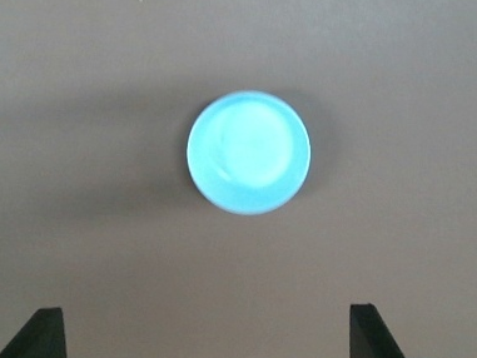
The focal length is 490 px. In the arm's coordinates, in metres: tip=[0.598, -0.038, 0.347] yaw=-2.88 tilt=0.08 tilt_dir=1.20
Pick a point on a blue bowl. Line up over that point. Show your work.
Blue bowl: pixel (249, 152)
Spot straight below the gripper: (241, 136)
Offset right in the picture ~ 0.008 m
Offset up in the picture ~ -0.017 m
Picture right, in the arm's axes = (cos(yaw), sin(yaw)) = (cos(-2.88), sin(-2.88)) = (-0.966, -0.259)
Picture up, in the arm's axes = (-sin(yaw), cos(yaw)) = (0.259, -0.966)
Move = offset right * picture right + offset up * picture up = 0.008 * (-0.966, -0.259) + (-0.017) * (0.259, -0.966) = (-0.012, 0.014) m
New position = tip + move = (0.598, -0.038) + (-0.012, 0.014) = (0.586, -0.024) m
Length of the move = sqrt((-0.012)**2 + 0.014**2) = 0.018 m
Lined up before moving (within 0.02 m)? 0.018 < 0.02, so yes
